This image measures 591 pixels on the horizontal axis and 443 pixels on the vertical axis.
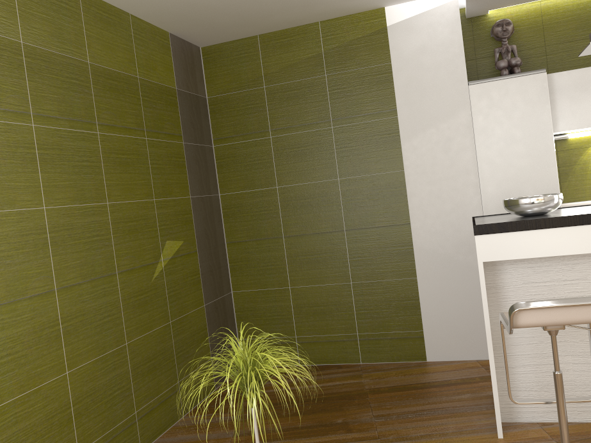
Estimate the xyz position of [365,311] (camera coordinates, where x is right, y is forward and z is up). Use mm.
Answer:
(562, 4543, -717)

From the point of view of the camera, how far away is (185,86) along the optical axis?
14.6 ft

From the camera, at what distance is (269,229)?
15.5 ft

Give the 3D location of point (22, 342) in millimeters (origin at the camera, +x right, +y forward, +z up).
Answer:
(-1254, 2612, -558)

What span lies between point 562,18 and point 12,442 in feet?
15.1

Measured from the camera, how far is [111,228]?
3338mm

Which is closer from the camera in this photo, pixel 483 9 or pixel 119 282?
pixel 119 282

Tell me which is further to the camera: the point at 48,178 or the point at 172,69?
the point at 172,69

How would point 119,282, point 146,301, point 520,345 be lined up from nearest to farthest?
point 520,345 → point 119,282 → point 146,301

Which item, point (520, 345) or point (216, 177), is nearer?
point (520, 345)

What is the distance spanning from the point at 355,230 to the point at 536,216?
1646 mm

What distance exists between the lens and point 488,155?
4191 mm

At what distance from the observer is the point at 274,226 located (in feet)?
15.5

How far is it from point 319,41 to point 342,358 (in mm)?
2546

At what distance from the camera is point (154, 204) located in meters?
3.82

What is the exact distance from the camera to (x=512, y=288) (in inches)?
123

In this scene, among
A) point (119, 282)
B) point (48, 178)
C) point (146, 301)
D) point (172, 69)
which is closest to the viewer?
point (48, 178)

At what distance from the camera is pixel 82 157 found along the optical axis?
3159 millimetres

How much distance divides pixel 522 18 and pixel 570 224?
2353mm

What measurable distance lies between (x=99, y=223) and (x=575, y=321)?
2.47 metres

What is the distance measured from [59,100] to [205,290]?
1.91 meters

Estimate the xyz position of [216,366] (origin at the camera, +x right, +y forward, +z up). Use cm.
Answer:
(-62, 444, -113)

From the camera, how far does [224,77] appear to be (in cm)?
474
